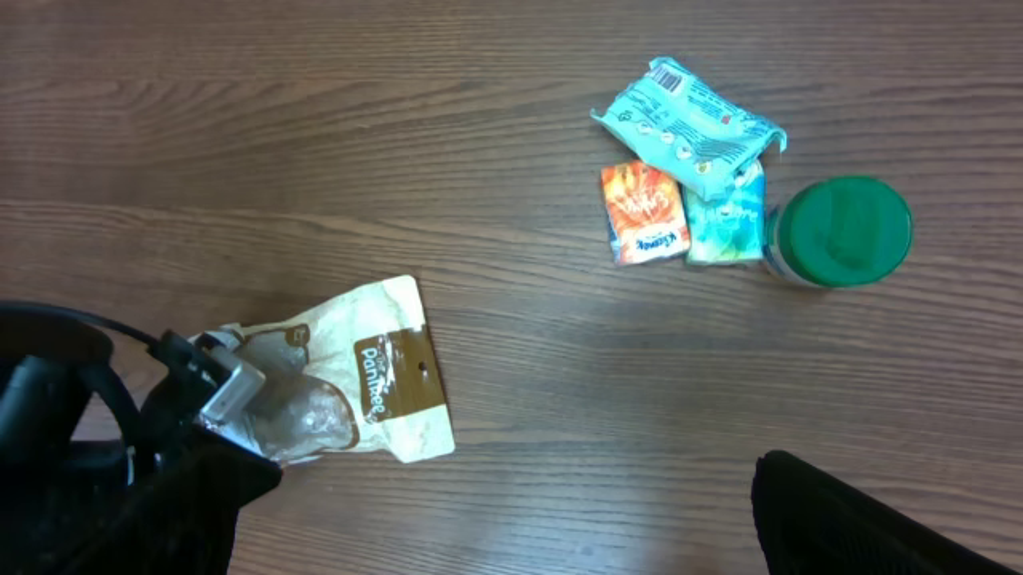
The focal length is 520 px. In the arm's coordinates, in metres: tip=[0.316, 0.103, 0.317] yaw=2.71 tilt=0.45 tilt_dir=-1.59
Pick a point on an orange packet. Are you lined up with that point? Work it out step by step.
Orange packet: pixel (641, 189)
Spot straight below the gripper: (585, 320)
Offset right in the picture ≈ 0.041 m
Offset up in the picture ≈ 0.099 m
Picture right, in the arm's axes = (cos(yaw), sin(yaw)) = (cos(2.71), sin(2.71)) = (-0.908, 0.418)
Picture up, in the arm's axes = (-sin(yaw), cos(yaw)) = (-0.418, -0.908)
Move = offset right · picture right + offset up · picture up = 0.041 · (-0.908, 0.418) + 0.099 · (-0.418, -0.908) = (-0.079, -0.073) m
Target = tip + move = (0.316, 0.103) + (-0.079, -0.073) = (0.237, 0.030) m
Length of the move = √((-0.079)² + (-0.073)²) = 0.108 m
Lined up (within 0.02 m)? 0.108 ≥ 0.02, so no
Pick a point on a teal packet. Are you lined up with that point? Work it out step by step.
Teal packet: pixel (688, 130)
Spot straight below the gripper: (585, 320)
Offset right in the picture ≈ 0.072 m
Offset up in the picture ≈ 0.139 m
Picture right, in the arm's axes = (cos(yaw), sin(yaw)) = (cos(2.71), sin(2.71)) = (-0.908, 0.418)
Picture up, in the arm's axes = (-sin(yaw), cos(yaw)) = (-0.418, -0.908)
Move = offset right · picture right + offset up · picture up = 0.072 · (-0.908, 0.418) + 0.139 · (-0.418, -0.908) = (-0.123, -0.096) m
Target = tip + move = (0.316, 0.103) + (-0.123, -0.096) = (0.193, 0.007) m
Length of the move = √((-0.123)² + (-0.096)²) = 0.156 m
Lined up (within 0.02 m)? 0.156 ≥ 0.02, so no
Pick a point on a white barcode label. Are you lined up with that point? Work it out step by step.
White barcode label: pixel (662, 74)
Spot straight below the gripper: (585, 320)
Offset right in the picture ≈ 0.054 m
Offset up in the picture ≈ 0.184 m
Picture right, in the arm's axes = (cos(yaw), sin(yaw)) = (cos(2.71), sin(2.71)) = (-0.908, 0.418)
Picture up, in the arm's axes = (-sin(yaw), cos(yaw)) = (-0.418, -0.908)
Move = offset right · picture right + offset up · picture up = 0.054 · (-0.908, 0.418) + 0.184 · (-0.418, -0.908) = (-0.126, -0.144) m
Target = tip + move = (0.316, 0.103) + (-0.126, -0.144) = (0.190, -0.041) m
Length of the move = √((-0.126)² + (-0.144)²) = 0.191 m
Lined up (within 0.02 m)? 0.191 ≥ 0.02, so no
